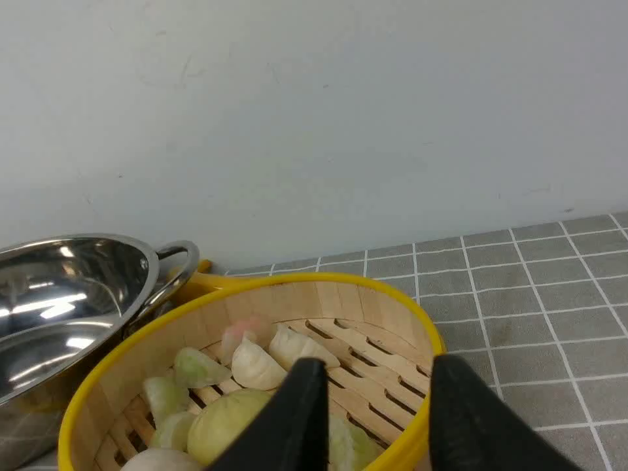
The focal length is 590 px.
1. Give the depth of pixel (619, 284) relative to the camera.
Pixel (619, 284) sits about 17.6 in away.
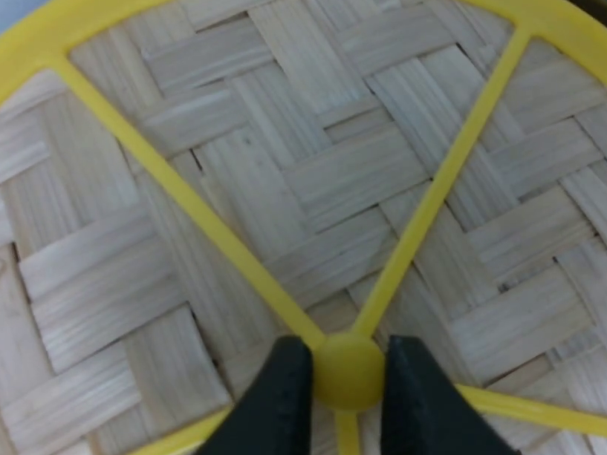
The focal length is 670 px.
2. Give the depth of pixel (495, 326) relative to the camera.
Pixel (495, 326) sits about 5.5 in away.
